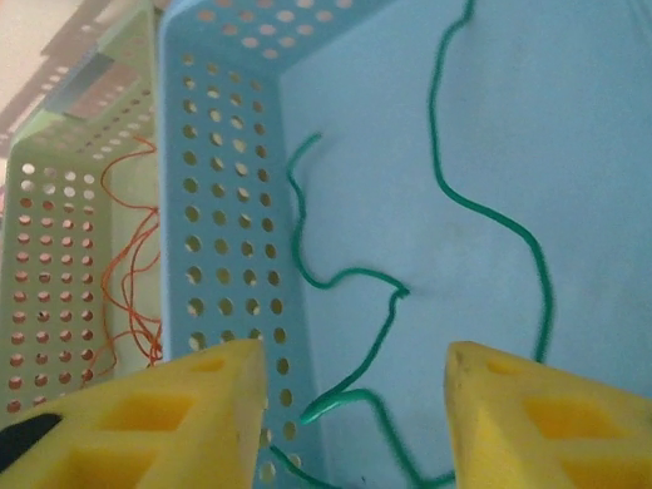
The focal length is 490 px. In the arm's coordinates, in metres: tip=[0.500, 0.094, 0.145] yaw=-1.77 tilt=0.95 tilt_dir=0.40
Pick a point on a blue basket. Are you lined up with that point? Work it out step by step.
Blue basket: at (220, 201)
Going straight down, the gripper lands at: (556, 346)
Error right in the image: about -0.141 m
Error up in the image: about 0.066 m
Image right, in the arm's axes = (cos(yaw), sin(yaw)) = (cos(-1.77), sin(-1.77)) = (-0.198, -0.980)
Image up, in the arm's axes = (-sin(yaw), cos(yaw)) = (0.980, -0.198)
Move = error right * image right + error up * image up = -0.141 * (-0.198, -0.980) + 0.066 * (0.980, -0.198) = (0.093, 0.125) m
New position = tip + move = (0.500, 0.094) + (0.093, 0.125) = (0.593, 0.219) m
Distance to move = sqrt(0.093^2 + 0.125^2) = 0.156 m
Lined up (within 0.02 m)? 0.156 >= 0.02, so no
